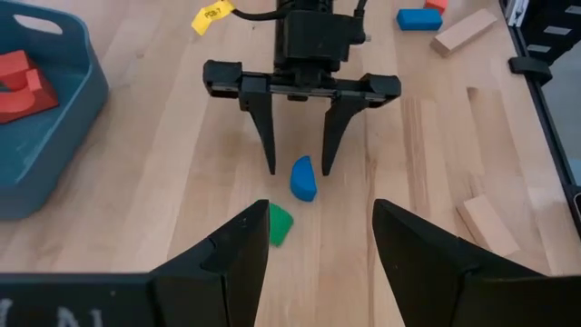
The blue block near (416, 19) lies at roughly 0.420 metres from the camera.
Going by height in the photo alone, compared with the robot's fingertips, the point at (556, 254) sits lower.
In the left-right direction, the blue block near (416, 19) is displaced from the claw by 0.166 metres to the right.
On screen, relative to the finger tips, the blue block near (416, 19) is higher.
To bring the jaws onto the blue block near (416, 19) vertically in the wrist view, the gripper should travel 0.111 metres up.
